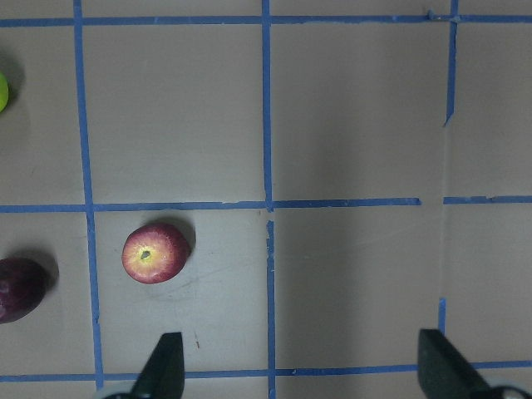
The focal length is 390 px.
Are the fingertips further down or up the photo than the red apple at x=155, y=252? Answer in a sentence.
The fingertips are further down in the photo.

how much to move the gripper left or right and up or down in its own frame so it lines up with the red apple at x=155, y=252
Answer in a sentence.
It's 0.148 m left and 0.037 m down.

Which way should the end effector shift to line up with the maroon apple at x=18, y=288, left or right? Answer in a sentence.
The answer is left.

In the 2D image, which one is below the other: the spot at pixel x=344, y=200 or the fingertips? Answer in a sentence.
In the 2D image, the fingertips are below the spot at pixel x=344, y=200.

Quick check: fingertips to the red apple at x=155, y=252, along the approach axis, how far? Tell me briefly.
Roughly 0.294 m.

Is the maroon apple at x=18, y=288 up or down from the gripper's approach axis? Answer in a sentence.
Move the gripper down.

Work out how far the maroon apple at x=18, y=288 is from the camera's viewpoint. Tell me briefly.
Depth: 0.460 m.

